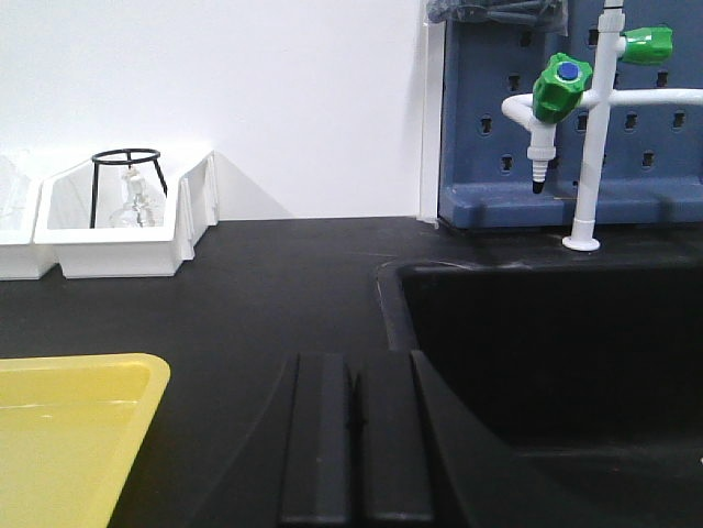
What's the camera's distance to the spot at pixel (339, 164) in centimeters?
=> about 83.2 centimetres
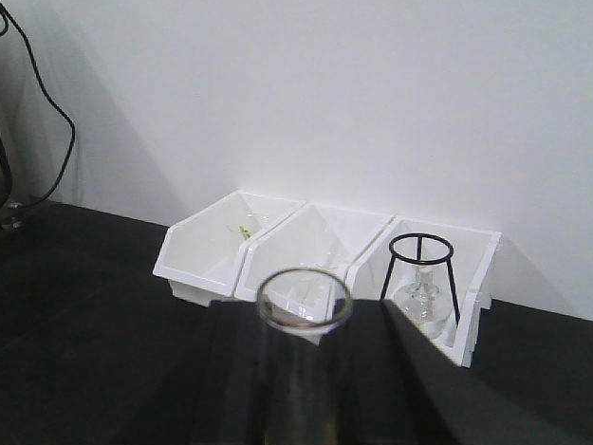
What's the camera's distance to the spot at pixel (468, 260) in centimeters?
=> about 68.6 centimetres
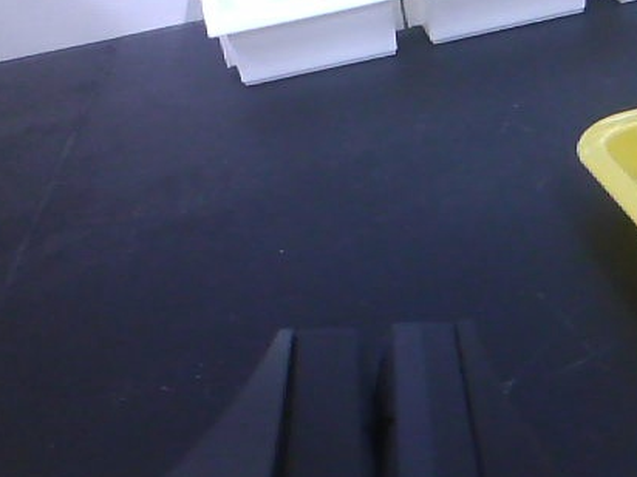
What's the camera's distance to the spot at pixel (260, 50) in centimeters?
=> about 60.3 centimetres
